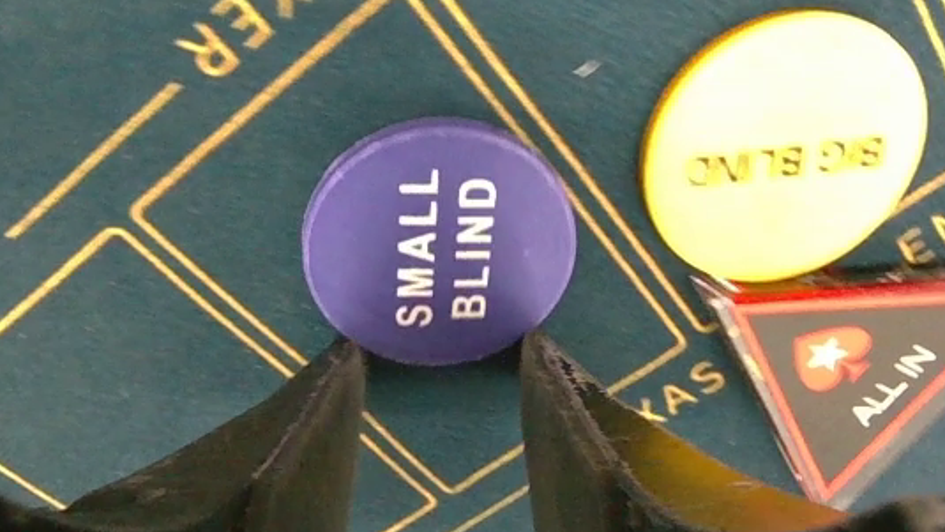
Q: The yellow BIG BLIND disc: how wide?
A: 0.048 m
Q: Tell me how far into the scene the purple disc marked SMALL BLIND sits, measured from the camera.
A: 0.128 m
Q: Distance, the purple disc marked SMALL BLIND at [438, 243] to the yellow BIG BLIND disc at [783, 145]?
A: 0.060 m
